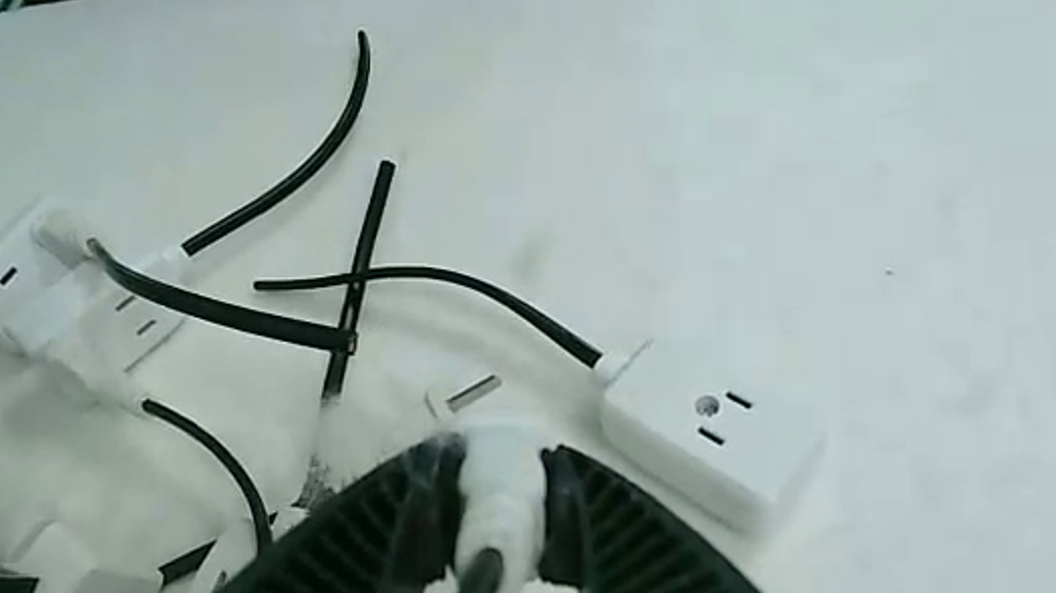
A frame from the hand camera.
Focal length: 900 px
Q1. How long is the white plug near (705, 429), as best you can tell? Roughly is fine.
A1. Estimated 6 centimeters.

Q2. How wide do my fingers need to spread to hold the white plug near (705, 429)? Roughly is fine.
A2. 3 centimeters

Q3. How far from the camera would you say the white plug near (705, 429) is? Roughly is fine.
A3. 21 centimeters, roughly.

